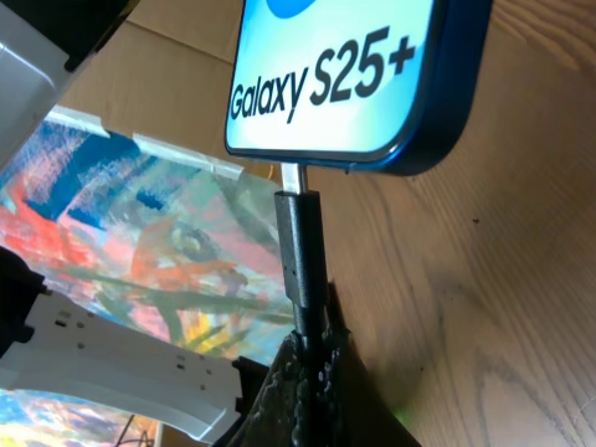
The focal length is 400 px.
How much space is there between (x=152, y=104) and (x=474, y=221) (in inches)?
24.86

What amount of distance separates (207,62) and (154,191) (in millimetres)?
322

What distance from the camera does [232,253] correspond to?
104.6 centimetres

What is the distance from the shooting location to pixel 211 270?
3.510 ft

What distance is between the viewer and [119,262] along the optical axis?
3.322 feet

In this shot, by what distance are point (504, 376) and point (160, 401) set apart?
0.916 feet

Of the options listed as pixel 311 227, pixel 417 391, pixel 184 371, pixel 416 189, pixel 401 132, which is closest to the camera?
pixel 401 132

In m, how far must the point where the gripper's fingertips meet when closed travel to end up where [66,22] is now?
0.198

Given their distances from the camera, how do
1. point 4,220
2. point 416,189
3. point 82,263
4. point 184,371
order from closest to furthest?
point 184,371, point 416,189, point 4,220, point 82,263

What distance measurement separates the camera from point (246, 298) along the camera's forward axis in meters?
1.156

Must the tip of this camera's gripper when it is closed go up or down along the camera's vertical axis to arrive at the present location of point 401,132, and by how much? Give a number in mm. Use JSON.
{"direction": "up", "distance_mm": 46}

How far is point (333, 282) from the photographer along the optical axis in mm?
600

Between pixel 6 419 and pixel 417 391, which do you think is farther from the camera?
pixel 6 419

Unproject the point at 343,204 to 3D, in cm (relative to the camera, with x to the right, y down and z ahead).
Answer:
(7.2, -3.0, 63.4)

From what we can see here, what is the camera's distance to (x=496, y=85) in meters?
0.399

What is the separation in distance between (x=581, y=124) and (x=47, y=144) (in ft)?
2.891

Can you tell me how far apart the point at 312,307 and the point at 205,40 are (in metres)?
0.732

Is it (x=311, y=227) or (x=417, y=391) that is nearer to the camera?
(x=311, y=227)

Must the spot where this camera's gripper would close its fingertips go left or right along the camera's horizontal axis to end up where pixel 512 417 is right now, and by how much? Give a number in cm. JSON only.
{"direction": "right", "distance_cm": 16.0}

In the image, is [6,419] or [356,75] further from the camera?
[6,419]

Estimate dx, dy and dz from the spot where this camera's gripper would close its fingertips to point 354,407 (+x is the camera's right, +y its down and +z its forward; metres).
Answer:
(0.008, -0.006, -0.032)

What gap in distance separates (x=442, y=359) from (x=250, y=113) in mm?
350

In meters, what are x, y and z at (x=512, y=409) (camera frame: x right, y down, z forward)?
(0.162, 0.140, 0.300)

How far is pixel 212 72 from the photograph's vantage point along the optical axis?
747 mm

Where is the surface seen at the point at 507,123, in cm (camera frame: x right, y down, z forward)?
(19.8, -9.4, 37.5)

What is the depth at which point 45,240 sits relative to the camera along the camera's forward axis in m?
0.945

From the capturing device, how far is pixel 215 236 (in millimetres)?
1004
